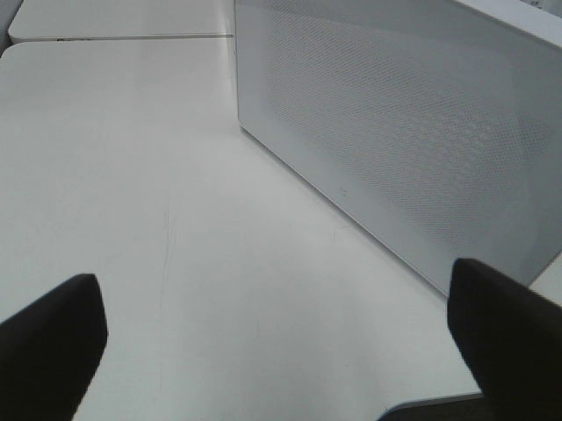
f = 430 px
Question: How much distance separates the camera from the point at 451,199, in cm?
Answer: 33.5 cm

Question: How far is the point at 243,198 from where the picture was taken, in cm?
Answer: 48.0 cm

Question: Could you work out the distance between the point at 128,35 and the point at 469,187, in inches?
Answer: 23.4 in

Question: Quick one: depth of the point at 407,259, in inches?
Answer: 16.5 in

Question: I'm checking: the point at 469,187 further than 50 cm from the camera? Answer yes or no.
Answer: No

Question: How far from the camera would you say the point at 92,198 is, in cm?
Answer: 47.3 cm

